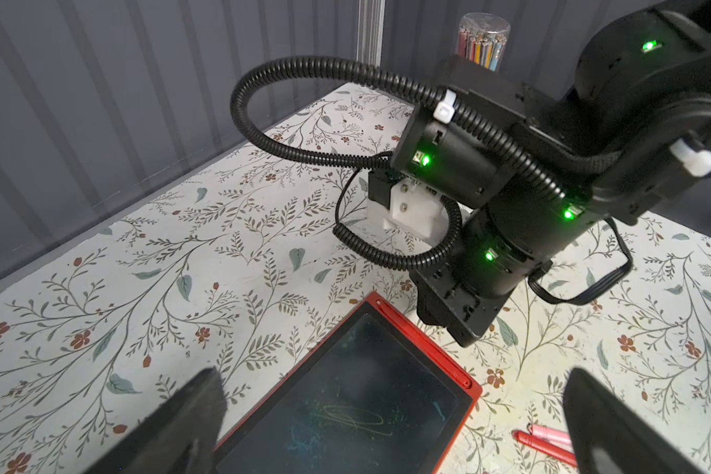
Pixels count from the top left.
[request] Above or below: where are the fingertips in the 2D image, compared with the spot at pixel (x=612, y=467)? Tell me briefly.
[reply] In the 2D image, the fingertips are above the spot at pixel (x=612, y=467).
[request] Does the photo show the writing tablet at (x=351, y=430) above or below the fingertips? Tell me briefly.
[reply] In the photo, the writing tablet at (x=351, y=430) is below the fingertips.
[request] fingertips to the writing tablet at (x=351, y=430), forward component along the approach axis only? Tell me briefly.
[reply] 11.5 centimeters.
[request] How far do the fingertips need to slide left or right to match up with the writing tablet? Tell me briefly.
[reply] 3.4 centimeters left, roughly.
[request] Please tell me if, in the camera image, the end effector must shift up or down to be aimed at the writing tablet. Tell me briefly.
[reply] Direction: down.
